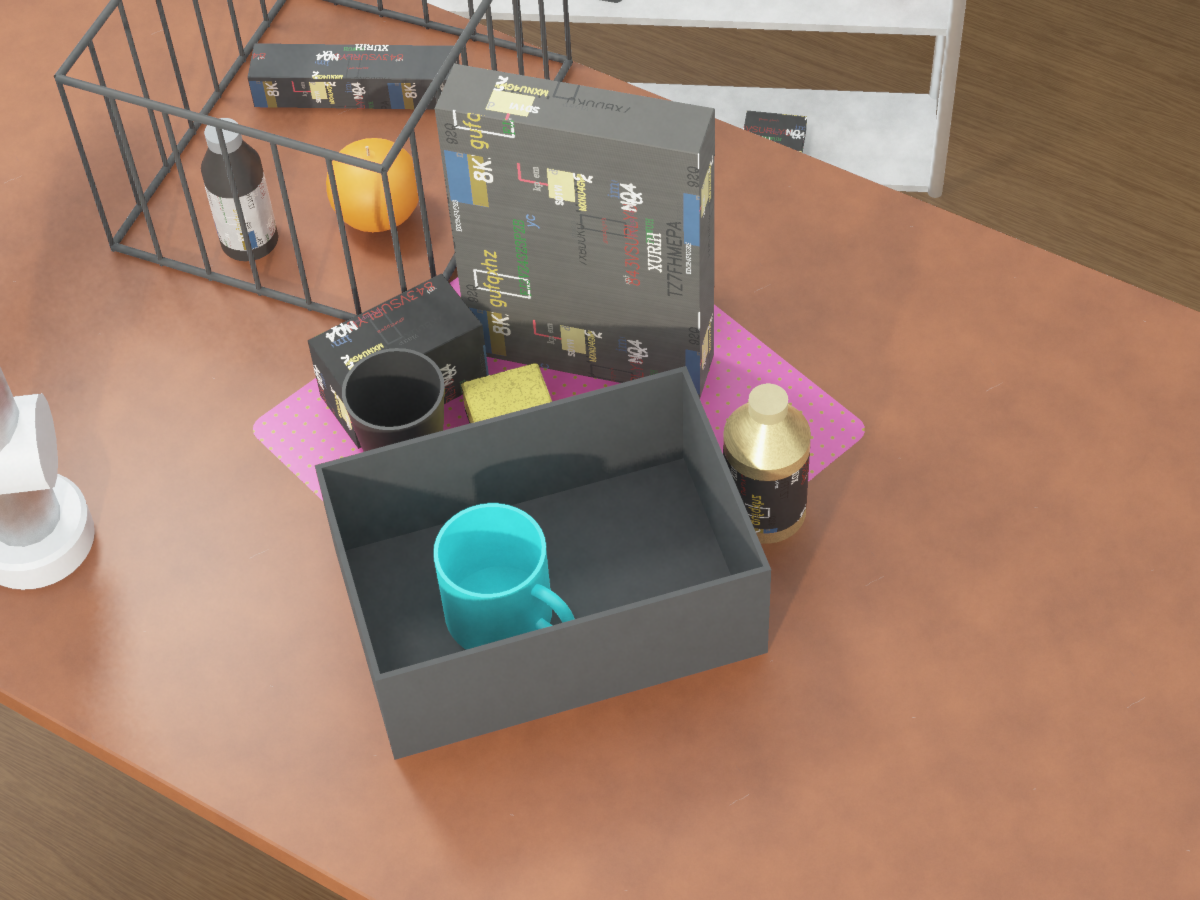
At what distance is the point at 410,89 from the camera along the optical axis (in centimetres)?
208.1

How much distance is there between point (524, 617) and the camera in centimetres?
171.4

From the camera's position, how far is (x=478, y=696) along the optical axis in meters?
1.665

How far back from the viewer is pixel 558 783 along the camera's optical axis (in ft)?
5.531

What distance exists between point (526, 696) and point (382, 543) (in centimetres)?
20.8

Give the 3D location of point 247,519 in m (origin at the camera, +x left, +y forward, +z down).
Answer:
(0.289, 1.838, 0.057)

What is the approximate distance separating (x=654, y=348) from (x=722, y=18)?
4.225ft

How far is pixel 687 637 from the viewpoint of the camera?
1.689 meters

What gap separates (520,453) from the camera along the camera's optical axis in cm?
177.9

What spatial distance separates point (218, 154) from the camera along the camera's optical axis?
1908mm

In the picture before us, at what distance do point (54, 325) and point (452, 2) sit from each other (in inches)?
49.02

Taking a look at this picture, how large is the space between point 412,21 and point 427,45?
8.0 cm

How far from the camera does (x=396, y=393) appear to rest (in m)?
1.824

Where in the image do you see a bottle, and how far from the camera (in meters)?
(769, 461), 1.718 meters

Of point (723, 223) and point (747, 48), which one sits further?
point (747, 48)

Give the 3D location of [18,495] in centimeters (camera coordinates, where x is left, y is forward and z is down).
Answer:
(45.1, 173.7, 3.5)

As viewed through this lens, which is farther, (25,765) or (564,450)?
(25,765)

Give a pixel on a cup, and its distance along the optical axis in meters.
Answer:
(394, 397), 1.827 meters
